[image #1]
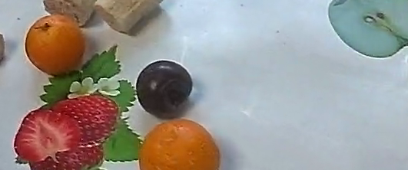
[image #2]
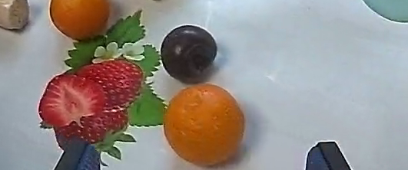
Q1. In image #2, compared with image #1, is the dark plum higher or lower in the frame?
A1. Higher.

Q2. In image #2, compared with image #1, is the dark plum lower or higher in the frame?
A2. Higher.

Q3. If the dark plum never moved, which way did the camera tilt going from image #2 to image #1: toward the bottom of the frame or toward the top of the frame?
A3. Toward the top of the frame.

